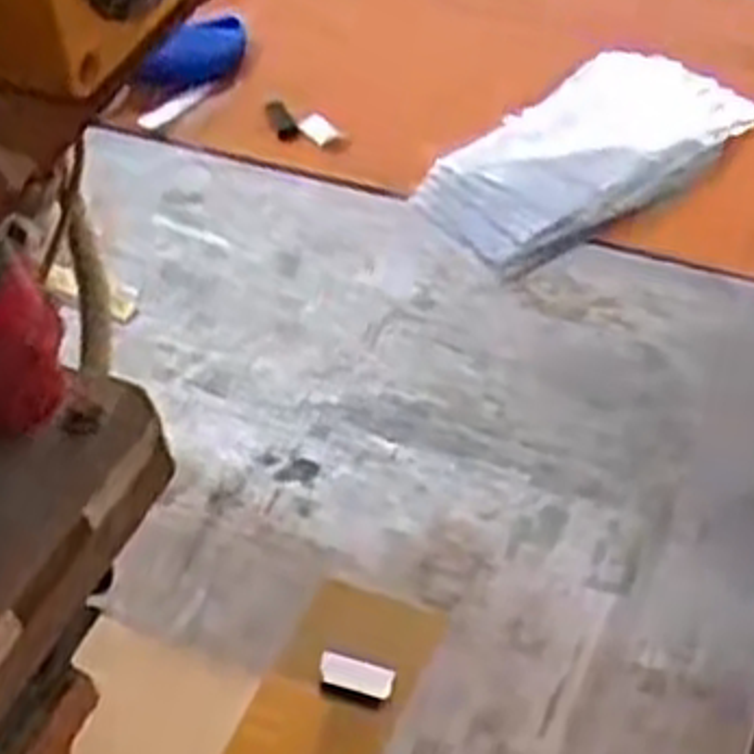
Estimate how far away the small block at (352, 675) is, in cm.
45.3
